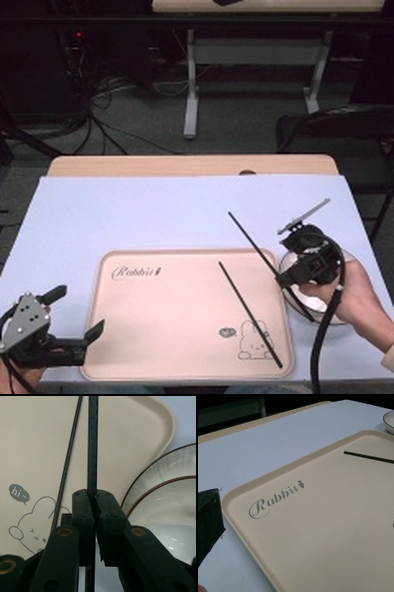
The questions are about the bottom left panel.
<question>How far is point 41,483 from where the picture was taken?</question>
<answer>21.5 centimetres</answer>
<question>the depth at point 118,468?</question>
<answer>21.0 centimetres</answer>
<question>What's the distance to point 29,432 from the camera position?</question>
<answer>21.9 centimetres</answer>
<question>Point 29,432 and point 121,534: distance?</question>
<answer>20.0 centimetres</answer>
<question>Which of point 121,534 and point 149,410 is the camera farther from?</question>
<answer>point 149,410</answer>
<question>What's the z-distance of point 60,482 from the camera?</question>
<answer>21.2 centimetres</answer>
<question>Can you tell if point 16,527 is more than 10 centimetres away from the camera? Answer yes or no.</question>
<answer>yes</answer>
